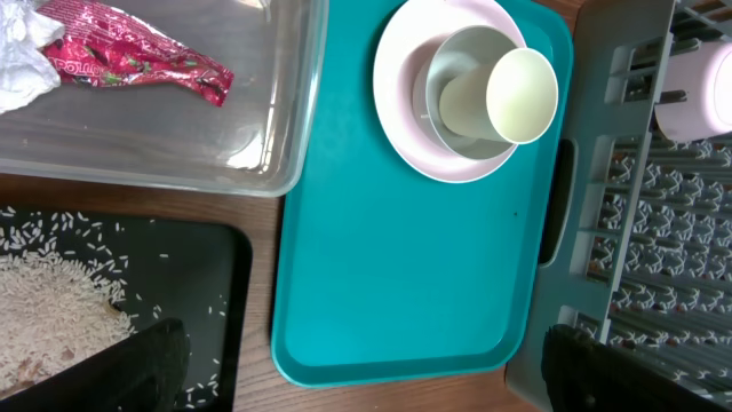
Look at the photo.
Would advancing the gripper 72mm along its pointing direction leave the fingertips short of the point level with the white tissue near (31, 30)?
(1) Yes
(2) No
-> 1
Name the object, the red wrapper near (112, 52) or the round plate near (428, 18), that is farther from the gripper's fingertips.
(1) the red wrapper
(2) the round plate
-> 2
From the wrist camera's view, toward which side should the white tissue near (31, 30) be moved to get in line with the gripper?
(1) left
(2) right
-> 2
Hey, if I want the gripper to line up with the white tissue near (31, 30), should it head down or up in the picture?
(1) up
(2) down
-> 1
